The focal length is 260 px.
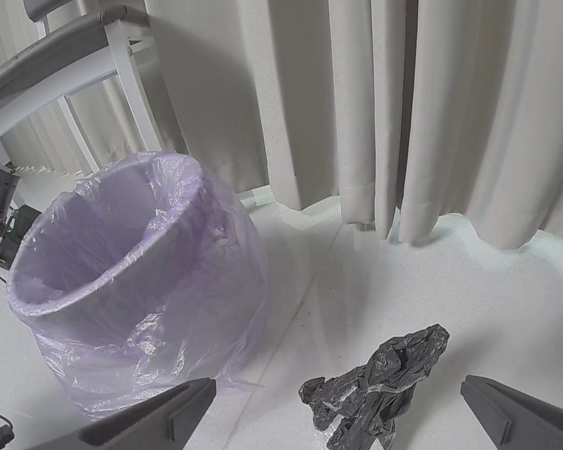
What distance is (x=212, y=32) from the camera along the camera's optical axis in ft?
1.392

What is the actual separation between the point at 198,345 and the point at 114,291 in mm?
81

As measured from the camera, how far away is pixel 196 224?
0.687 feet

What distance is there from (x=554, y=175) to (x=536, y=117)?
9.7cm

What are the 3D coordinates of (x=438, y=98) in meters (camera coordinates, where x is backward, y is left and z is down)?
(-0.261, -0.178, -0.155)

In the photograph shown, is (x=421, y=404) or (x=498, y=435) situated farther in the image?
(x=421, y=404)

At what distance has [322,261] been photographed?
1.494 feet

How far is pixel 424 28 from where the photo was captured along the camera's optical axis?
0.726ft

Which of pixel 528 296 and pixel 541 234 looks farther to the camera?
pixel 541 234

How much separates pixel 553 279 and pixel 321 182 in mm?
484

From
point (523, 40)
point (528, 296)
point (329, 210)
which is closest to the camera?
point (523, 40)

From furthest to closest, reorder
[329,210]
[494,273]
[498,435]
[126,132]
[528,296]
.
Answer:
[126,132], [329,210], [494,273], [528,296], [498,435]

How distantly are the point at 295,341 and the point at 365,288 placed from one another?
0.457 ft

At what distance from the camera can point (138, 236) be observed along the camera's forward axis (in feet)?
1.065

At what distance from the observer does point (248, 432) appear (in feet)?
0.873

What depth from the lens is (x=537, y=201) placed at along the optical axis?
0.928ft

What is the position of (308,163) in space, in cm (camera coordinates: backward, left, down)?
(-48.1, -4.8, -11.4)

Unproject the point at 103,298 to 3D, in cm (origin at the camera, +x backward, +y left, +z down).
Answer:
(-15.7, 11.9, 4.5)

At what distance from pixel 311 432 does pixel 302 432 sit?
1.0 centimetres

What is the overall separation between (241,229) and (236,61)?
376 mm

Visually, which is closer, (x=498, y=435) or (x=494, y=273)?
(x=498, y=435)

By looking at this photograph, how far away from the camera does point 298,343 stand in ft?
1.139

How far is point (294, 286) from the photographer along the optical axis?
427mm
